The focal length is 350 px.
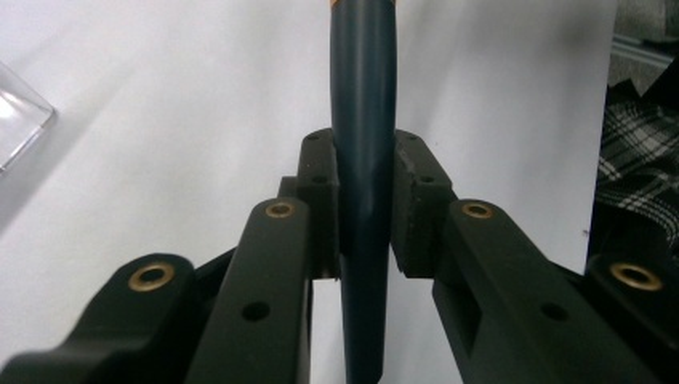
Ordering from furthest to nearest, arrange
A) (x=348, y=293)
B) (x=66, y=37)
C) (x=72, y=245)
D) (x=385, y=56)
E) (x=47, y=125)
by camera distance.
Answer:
1. (x=66, y=37)
2. (x=47, y=125)
3. (x=72, y=245)
4. (x=348, y=293)
5. (x=385, y=56)

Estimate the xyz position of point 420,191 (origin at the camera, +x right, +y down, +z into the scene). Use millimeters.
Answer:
(19, 0, 80)

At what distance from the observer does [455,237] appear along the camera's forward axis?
7.4 centimetres

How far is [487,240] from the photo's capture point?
0.069 m

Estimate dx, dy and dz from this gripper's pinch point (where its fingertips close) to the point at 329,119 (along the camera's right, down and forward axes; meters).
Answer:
(-0.011, -0.037, 0.092)

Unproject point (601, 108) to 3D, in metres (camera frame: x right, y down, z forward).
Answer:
(0.159, -0.051, 0.209)

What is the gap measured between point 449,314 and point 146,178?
0.547 ft

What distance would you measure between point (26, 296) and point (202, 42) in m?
0.167

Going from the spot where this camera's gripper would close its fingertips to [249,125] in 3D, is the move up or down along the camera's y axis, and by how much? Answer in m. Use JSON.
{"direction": "up", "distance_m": 0.033}

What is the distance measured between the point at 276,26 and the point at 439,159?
0.453ft

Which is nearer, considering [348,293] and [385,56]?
[385,56]

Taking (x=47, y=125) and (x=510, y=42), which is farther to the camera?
(x=510, y=42)

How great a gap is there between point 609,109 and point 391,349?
0.249 meters

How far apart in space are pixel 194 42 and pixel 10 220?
140 millimetres

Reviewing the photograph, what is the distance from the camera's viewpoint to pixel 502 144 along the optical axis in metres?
0.196

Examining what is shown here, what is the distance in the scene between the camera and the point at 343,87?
8.2cm

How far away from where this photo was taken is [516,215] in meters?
0.179

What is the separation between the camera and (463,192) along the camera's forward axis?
18.3 centimetres

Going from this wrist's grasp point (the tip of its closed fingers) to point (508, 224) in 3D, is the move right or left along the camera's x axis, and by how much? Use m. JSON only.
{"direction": "right", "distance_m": 0.032}

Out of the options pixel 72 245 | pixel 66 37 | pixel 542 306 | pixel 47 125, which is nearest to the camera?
pixel 542 306

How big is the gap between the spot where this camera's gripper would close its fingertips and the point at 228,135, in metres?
0.112

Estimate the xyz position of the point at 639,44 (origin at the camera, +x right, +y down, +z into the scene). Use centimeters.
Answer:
(77.6, -38.4, 89.3)

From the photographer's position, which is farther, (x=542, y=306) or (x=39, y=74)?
(x=39, y=74)

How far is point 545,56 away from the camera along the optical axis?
0.225m

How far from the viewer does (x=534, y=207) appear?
0.181 metres

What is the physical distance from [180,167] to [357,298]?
130 millimetres

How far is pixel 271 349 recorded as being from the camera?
0.152ft
